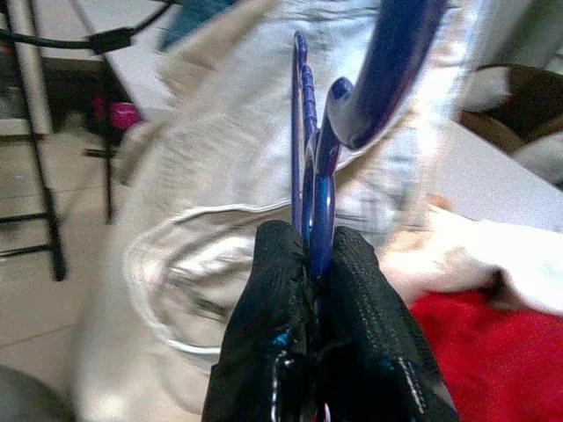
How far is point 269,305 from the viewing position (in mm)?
63

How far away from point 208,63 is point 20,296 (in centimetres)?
94.7

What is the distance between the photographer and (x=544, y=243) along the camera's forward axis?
32.6cm

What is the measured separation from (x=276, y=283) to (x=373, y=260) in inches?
0.98

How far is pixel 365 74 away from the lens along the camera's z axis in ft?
0.18

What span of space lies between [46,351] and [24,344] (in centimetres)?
5.4

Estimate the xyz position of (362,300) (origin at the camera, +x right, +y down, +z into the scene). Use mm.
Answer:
(15, 17, 65)

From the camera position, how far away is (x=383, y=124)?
0.192 feet

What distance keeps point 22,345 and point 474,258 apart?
1.00 m

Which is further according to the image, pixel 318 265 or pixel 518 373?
pixel 518 373

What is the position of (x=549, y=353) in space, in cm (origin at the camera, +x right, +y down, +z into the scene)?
(18.8, 10.1, 24.8)

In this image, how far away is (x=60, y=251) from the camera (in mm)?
1026

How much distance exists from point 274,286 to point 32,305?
1.08m

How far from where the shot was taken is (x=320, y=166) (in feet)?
0.28

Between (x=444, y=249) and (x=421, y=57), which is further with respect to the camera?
(x=444, y=249)

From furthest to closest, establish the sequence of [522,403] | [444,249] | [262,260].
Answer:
1. [444,249]
2. [522,403]
3. [262,260]

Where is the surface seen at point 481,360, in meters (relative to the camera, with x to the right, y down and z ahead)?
(0.142, 0.107, 0.248)

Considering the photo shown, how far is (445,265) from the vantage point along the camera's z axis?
1.099 feet

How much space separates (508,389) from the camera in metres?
0.23

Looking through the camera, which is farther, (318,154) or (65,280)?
(65,280)

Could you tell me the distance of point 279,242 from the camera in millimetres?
82

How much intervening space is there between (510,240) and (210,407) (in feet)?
1.17

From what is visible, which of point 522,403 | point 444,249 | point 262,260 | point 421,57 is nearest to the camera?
point 421,57
